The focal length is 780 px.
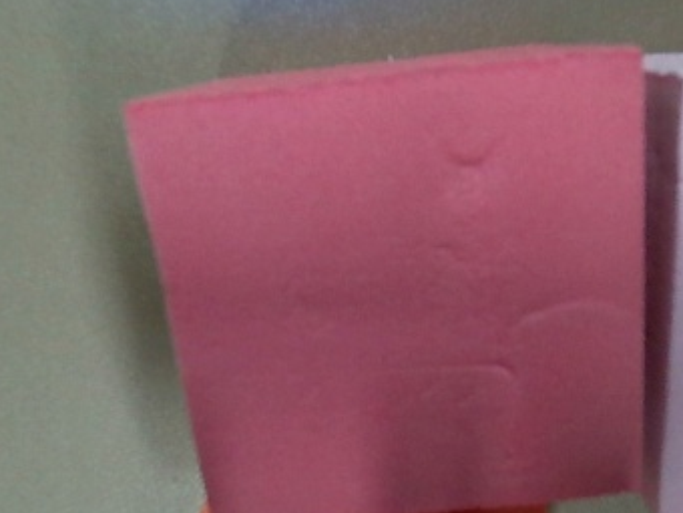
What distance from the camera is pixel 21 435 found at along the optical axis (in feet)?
0.56

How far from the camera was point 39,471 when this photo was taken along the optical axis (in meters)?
0.17

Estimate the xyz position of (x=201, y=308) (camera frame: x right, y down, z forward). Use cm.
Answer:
(-1.7, 0.7, 9.7)

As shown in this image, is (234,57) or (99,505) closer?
(234,57)

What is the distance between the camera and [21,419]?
170 millimetres

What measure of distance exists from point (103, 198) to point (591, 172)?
10.0 cm

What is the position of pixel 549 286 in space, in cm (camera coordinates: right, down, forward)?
(2.6, 0.4, 9.4)

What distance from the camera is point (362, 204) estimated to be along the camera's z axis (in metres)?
0.09

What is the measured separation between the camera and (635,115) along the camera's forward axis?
0.293ft

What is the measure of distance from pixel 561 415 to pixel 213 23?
0.10 meters

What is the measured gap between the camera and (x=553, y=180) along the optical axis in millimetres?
91

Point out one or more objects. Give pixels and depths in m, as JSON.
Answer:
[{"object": "dark pink block", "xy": [392, 296], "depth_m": 0.096}]

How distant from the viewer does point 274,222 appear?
9.4 cm

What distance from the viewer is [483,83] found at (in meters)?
0.09

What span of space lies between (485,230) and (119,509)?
12.1 centimetres

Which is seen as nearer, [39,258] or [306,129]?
[306,129]

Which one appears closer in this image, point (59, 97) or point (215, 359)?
point (215, 359)

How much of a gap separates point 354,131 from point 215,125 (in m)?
0.02
